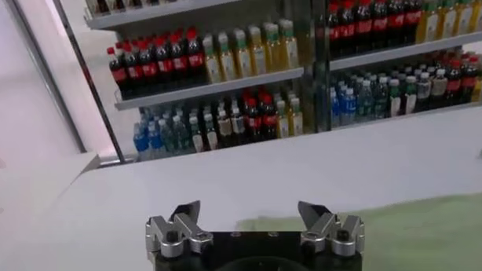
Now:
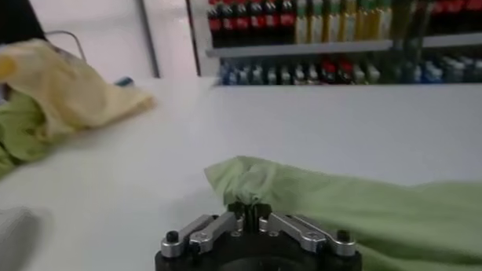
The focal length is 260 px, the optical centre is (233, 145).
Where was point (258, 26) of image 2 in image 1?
[167, 70]
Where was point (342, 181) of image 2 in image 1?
out of view
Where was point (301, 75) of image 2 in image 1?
[223, 114]
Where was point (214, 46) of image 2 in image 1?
[123, 98]
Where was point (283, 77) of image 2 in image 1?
[206, 118]
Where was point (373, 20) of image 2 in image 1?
[281, 51]
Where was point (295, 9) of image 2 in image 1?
[202, 49]
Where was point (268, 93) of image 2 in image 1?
[148, 175]
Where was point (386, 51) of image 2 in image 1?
[300, 77]
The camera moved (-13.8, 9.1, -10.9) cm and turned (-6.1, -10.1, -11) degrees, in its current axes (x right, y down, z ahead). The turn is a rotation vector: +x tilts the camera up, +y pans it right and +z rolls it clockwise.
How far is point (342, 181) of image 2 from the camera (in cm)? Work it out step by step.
In image 1: out of view, so can't triangulate
Depth by eye ≈ 27.2 cm
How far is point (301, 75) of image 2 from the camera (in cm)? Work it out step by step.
In image 1: (223, 114)
Lens distortion: small
With the camera's turn undone = (223, 114) rotated by (6.1, 10.1, 11) degrees = (278, 88)
Parallax in x = 278 - 301 = -23 px
Pixels from centre = 278 - 233 = 45 px
Depth = (focal length × move right - pixels from centre × move ahead) / parallax = (260 × (-13.8) - 45 × (-10.9)) / (-23) = (-3588 - (-490.5)) / (-23) = -3097.5 / (-23) = 134.7 cm
